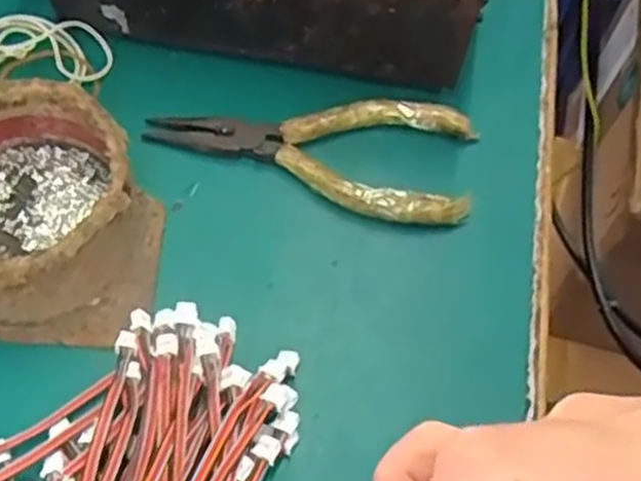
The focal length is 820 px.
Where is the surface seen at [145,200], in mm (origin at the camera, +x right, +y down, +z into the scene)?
(-70, -16, 323)

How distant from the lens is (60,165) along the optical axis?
325 mm

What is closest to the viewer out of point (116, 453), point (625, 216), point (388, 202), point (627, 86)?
point (116, 453)

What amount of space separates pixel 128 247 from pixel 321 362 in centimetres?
8.5

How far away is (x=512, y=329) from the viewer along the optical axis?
315 mm

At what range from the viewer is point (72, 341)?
0.967ft

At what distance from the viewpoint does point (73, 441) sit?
27.3cm

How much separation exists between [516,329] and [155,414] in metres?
0.137

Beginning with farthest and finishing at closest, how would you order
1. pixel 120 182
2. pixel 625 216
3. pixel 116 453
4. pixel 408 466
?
pixel 625 216 → pixel 120 182 → pixel 116 453 → pixel 408 466

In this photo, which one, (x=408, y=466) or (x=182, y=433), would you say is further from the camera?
(x=182, y=433)

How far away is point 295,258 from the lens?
1.049 feet

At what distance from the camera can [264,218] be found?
32.9 centimetres

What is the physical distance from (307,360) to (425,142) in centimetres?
10.9

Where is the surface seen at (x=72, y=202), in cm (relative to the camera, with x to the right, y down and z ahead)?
(-9.7, -1.5, 31.5)

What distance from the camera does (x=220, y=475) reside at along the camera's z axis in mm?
257

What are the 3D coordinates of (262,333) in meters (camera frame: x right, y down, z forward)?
(-0.021, 0.034, 0.302)

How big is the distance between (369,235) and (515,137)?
77 mm

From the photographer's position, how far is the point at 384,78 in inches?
13.95

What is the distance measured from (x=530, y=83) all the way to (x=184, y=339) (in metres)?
0.192

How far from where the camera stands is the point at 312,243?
1.063 ft

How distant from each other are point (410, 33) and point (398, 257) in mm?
88

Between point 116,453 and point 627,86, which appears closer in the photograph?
point 116,453

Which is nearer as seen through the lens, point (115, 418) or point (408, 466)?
point (408, 466)
